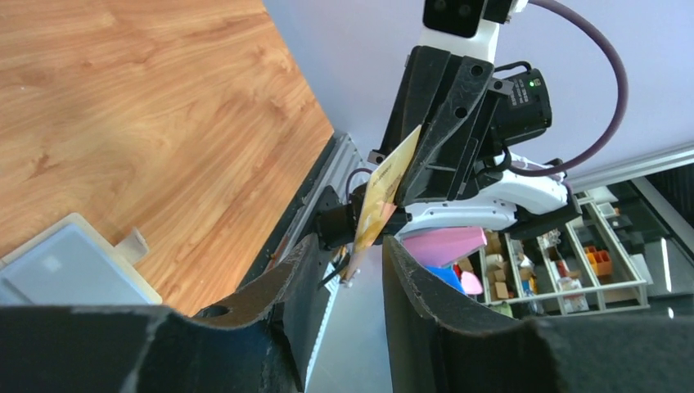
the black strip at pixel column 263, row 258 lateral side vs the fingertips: left
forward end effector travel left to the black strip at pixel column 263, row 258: 0.147 meters
